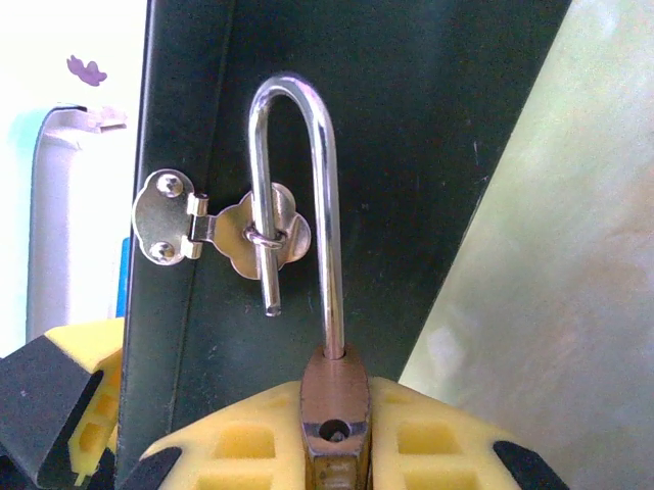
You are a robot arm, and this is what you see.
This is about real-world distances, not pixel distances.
The segment joining the point at (94, 70) and the point at (541, 336) has a length of 54.2cm.
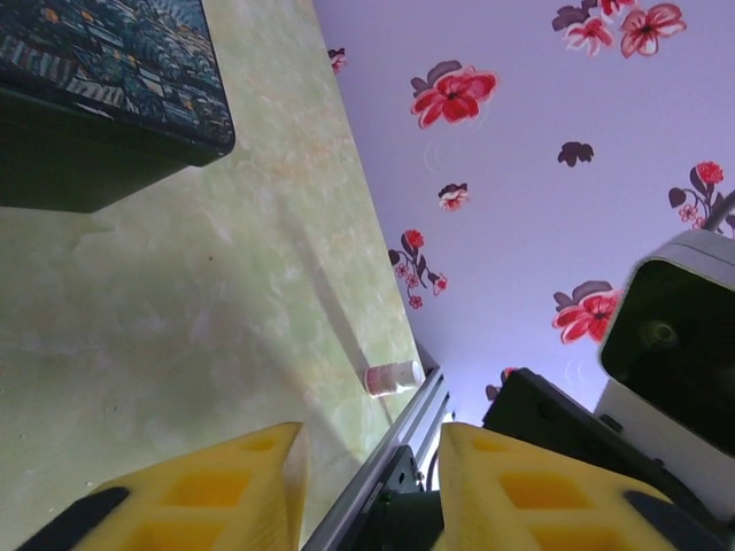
The segment joining the point at (350, 56) and the point at (477, 225) has a length of 31.1cm.
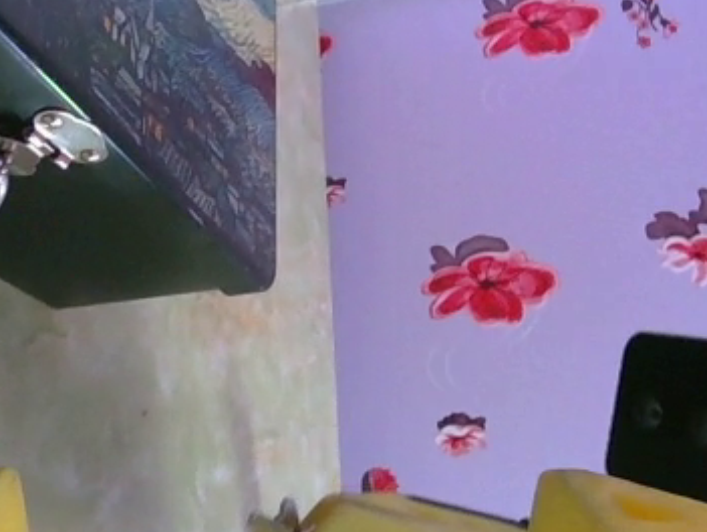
The segment joining the point at (530, 73) and the point at (617, 448) has a length of 64.4cm.
